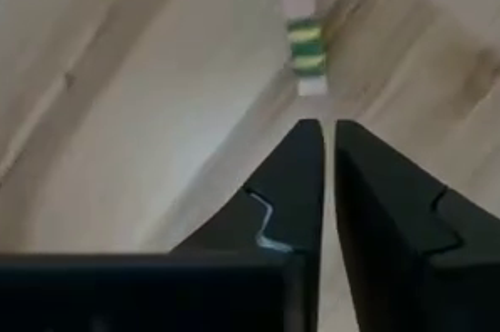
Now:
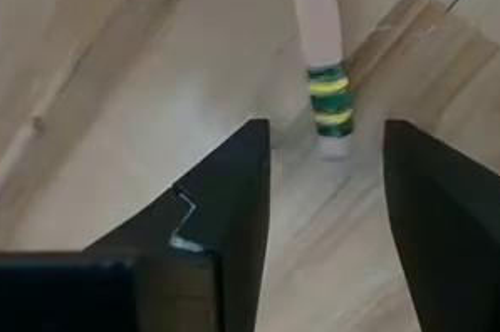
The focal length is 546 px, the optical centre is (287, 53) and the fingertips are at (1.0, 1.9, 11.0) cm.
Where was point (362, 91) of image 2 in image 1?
[333, 44]
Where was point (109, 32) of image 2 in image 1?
out of view
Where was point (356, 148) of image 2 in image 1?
[329, 92]
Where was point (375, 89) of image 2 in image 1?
[343, 42]
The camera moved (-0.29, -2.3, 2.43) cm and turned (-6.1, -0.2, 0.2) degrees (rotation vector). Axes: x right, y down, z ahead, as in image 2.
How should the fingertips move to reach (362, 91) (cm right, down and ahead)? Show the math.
Same point in image 1: (333, 44)
Lens distortion: small
With the camera's turn undone = (333, 44) rotated by (6.1, 0.2, -0.2) degrees = (335, -15)
Shift in y = -15 - 91 = -106 px
Pixels from centre = -15 - 53 = -68 px
Depth = (focal length * move down - pixels from centre * move ahead) / shift = (546 * (-2.3) - (-68) * 2.43) / (-106) = (-1255.8 - (-165.24)) / (-106) = -1090.56 / (-106) = 10.3 cm
Right of the camera = (x - centre x) * depth / focal length = (362 - 287) * 10.3 / 546 = 1.4 cm
Down from the camera = (y - centre y) * depth / focal length = (91 - 53) * 10.3 / 546 = 0.7 cm
From the fingertips = (right, down, depth) - fingertips = (1.4, 0.7, 10.3) - (1.0, 1.9, 11.0) = (0.4, -1.2, -0.7) cm
Between the fingers? maybe
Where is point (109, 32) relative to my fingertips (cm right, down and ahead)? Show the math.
Same point in image 1: out of view, so can't triangulate
Depth: about 10.4 cm
Right of the camera = (x - centre x) * depth / focal length = (109 - 287) * 10.4 / 546 = -3.4 cm
Down from the camera = (y - centre y) * depth / focal length = (32 - 53) * 10.4 / 546 = -0.4 cm
From the fingertips = (right, down, depth) - fingertips = (-3.4, -0.4, 10.4) - (1.0, 1.9, 11.0) = (-4.4, -2.3, -0.6) cm
Between the fingers? no
